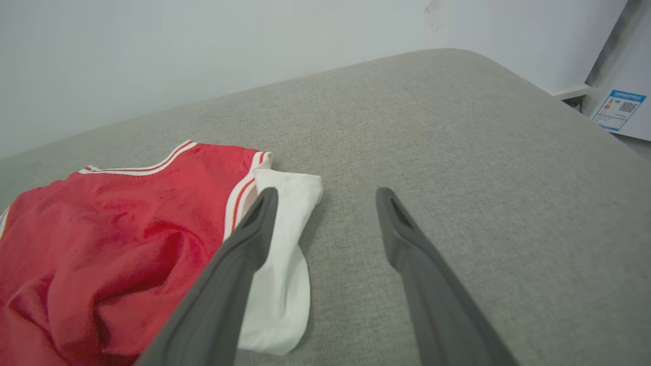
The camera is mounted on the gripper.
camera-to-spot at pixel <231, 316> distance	6 centimetres
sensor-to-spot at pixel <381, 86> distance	32 centimetres
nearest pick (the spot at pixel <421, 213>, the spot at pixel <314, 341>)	the spot at pixel <314, 341>
